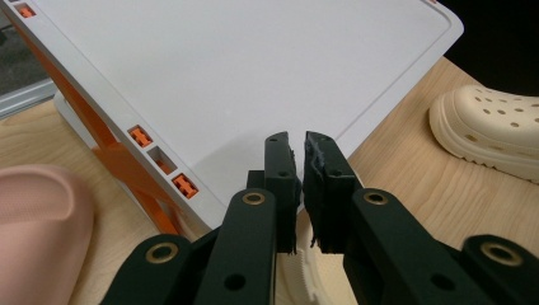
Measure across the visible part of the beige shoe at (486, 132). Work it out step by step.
True span: about 9.8 cm
Edge pixels: (481, 163), (494, 91)
Apparent span = sqrt((494 - 481)^2 + (163 - 91)^2) = 73 px
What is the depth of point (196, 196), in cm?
9.8
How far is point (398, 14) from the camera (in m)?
0.196
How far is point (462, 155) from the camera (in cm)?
37.4
